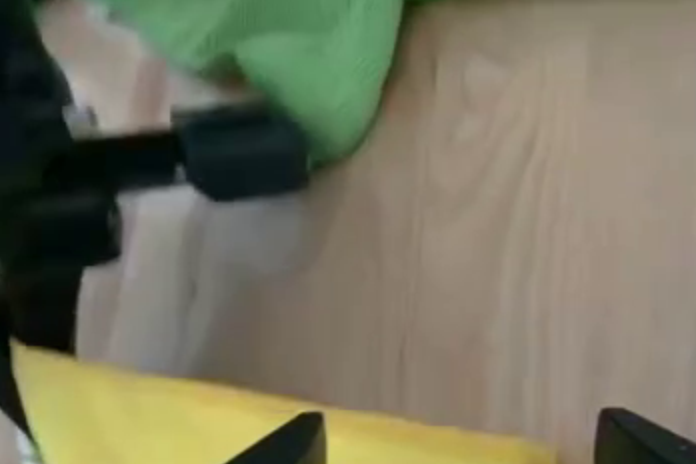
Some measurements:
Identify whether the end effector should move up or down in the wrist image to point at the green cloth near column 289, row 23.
The gripper should go up.
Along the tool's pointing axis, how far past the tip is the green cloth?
13.9 cm along the approach axis.
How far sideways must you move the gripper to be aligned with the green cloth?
Should be 4.6 cm left.
